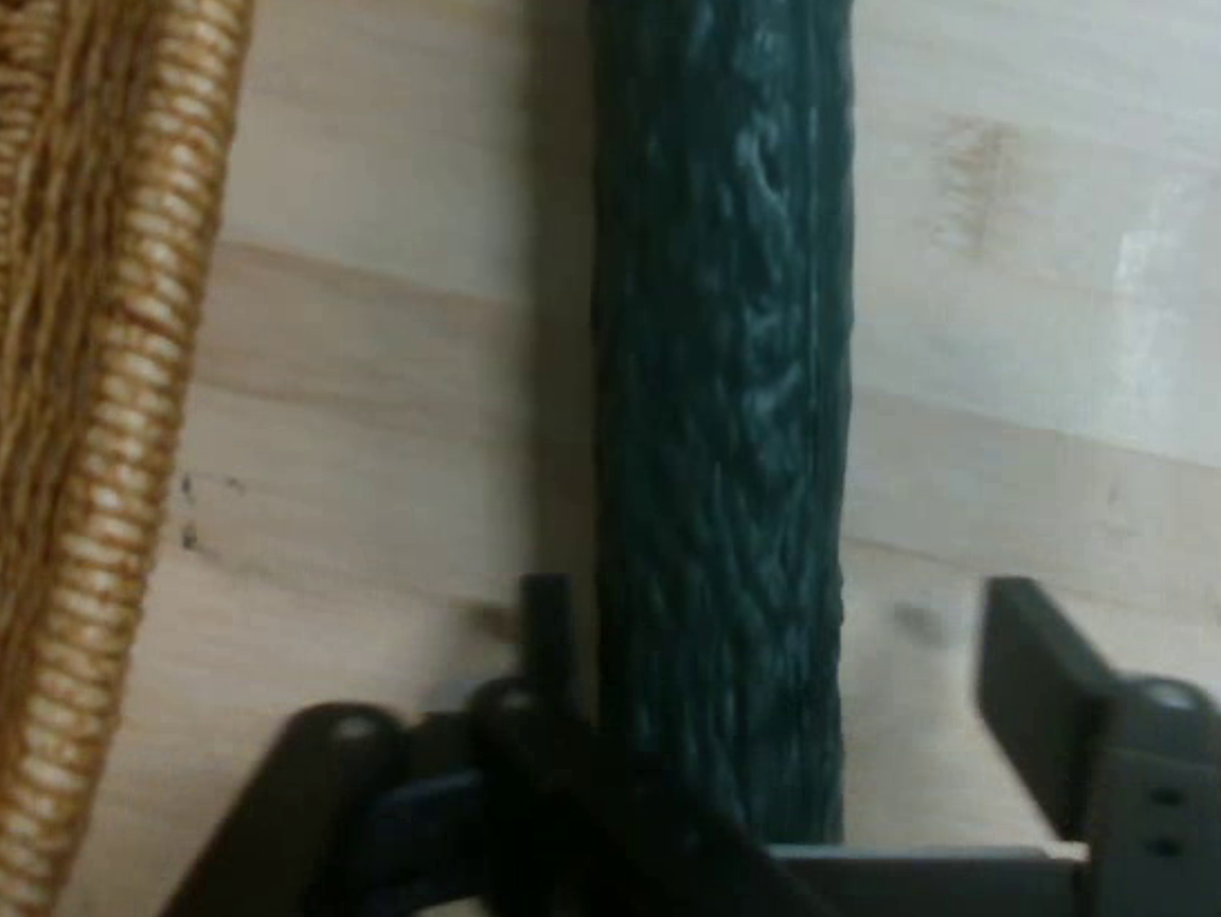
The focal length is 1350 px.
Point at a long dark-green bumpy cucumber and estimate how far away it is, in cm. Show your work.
Pixel: (718, 305)
Opposite edges: (596, 353), (848, 347)
Apparent span = √((848 - 596)² + (353 - 347)²) = 252 px
True span ≈ 3.6 cm
Depth = focal length × true span / apparent span = 1350 × 3.6 / 252 = 19.3 cm
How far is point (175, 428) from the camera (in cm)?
14.8
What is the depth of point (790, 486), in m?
0.184
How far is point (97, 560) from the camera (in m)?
0.141
